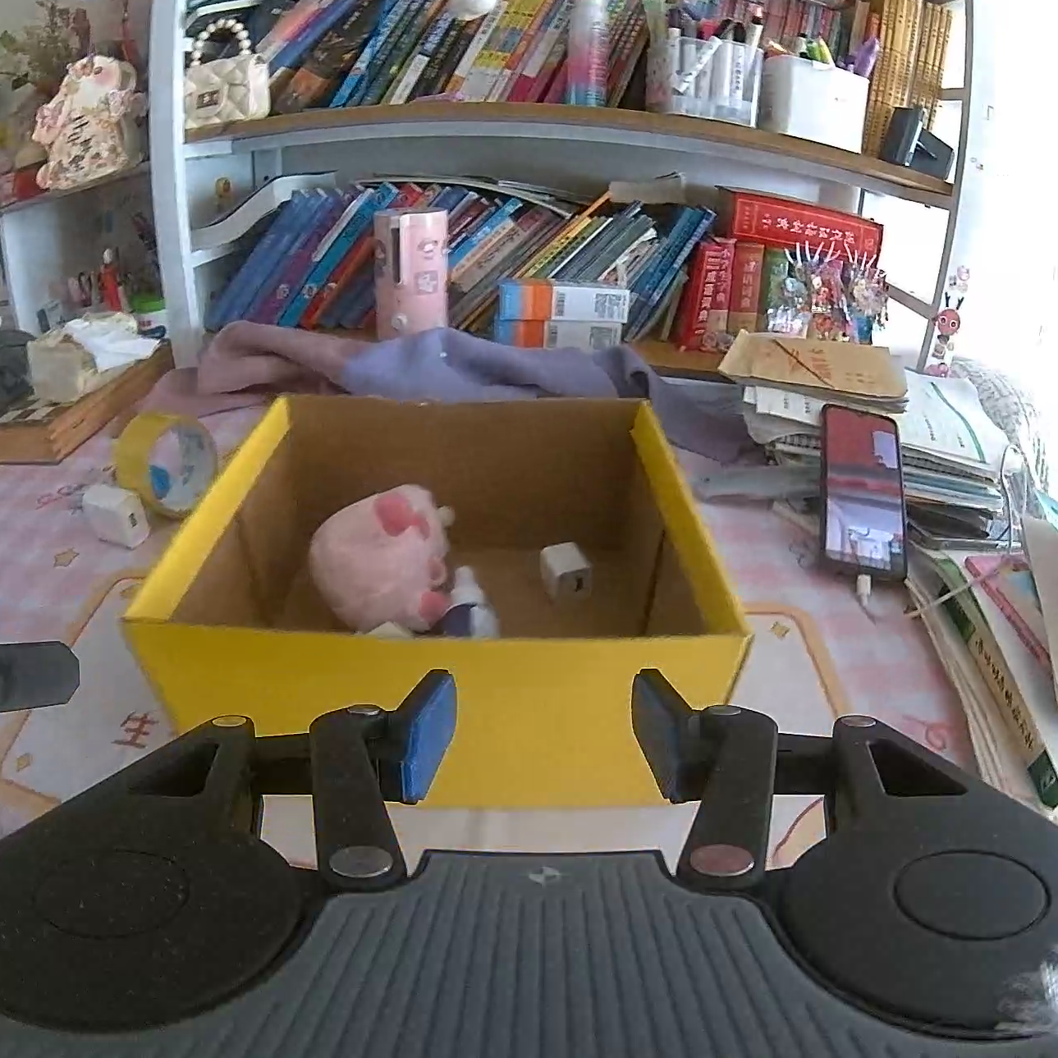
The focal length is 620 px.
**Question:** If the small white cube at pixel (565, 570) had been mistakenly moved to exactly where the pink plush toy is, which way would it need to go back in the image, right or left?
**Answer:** right

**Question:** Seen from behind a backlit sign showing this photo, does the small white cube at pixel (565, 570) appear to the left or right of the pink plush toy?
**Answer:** left

